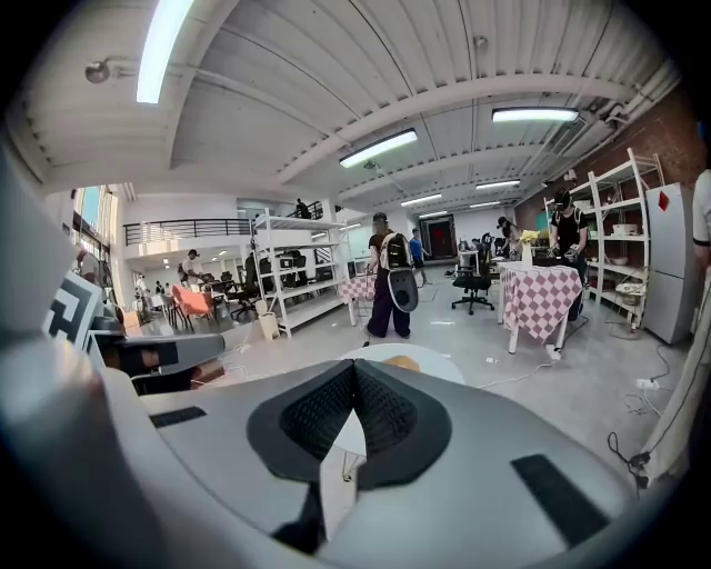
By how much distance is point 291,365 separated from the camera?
1.684m

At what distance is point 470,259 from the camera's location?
5.254 metres

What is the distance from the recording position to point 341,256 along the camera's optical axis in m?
4.187

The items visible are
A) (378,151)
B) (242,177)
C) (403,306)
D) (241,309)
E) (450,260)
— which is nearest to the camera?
(403,306)

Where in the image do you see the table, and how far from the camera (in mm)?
[434, 362], 536 mm

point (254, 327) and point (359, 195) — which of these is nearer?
point (254, 327)

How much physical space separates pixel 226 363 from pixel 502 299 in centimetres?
358.0

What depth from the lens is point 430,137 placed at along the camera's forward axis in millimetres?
2192

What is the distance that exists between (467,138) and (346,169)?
2.389 m

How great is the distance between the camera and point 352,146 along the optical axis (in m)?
2.122

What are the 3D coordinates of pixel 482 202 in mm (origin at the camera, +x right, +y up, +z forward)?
(4158, 2660, 4675)

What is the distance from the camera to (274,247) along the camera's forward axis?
7.757 feet

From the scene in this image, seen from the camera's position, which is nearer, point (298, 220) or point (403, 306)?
point (403, 306)

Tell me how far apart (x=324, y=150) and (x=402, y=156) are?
161.1 cm

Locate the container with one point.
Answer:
(402,362)

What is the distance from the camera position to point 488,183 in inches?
133.46

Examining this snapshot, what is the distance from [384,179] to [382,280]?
119.41 inches

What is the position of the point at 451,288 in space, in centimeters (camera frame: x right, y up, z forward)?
(218.1, -17.6, 373.3)

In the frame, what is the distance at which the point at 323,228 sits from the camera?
12.486ft
